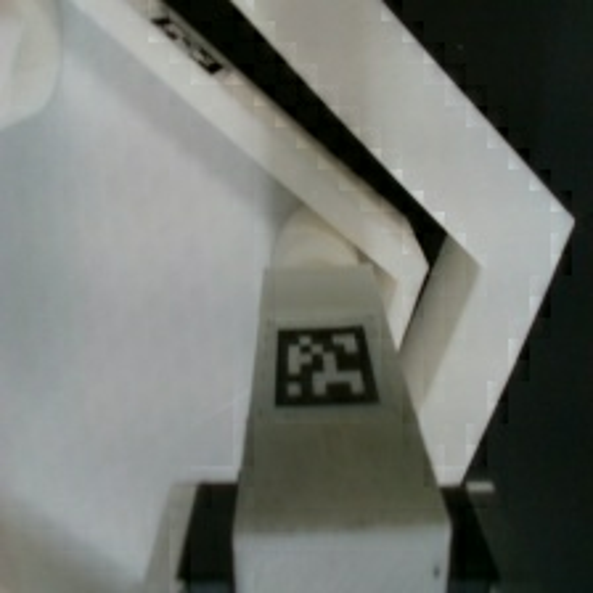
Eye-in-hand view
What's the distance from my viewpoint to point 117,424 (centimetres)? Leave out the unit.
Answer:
17.0
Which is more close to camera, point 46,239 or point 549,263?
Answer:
point 549,263
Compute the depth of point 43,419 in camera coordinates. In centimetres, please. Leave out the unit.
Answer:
17.0
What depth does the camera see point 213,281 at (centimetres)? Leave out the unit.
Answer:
15.7
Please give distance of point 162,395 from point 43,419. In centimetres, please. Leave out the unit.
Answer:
5.0
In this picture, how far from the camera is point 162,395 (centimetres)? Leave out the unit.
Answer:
16.7
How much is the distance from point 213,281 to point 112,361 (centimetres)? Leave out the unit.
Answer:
4.5
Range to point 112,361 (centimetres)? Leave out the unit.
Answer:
16.5
